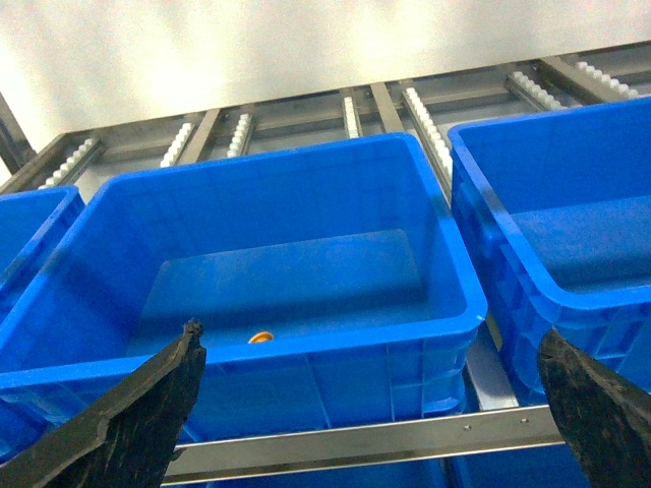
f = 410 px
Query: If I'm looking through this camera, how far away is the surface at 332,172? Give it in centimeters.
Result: 56.2 cm
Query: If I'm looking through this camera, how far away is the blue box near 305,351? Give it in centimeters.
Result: 30.6 cm
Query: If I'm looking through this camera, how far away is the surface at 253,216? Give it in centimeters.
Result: 60.8 cm
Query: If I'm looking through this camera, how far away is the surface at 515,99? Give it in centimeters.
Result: 107.7 cm
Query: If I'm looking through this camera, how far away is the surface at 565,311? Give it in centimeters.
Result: 30.4 cm
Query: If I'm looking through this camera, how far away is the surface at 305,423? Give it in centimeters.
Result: 40.1 cm
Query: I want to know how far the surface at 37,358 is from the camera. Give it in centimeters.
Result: 39.6 cm
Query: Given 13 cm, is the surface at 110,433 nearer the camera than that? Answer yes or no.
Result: yes
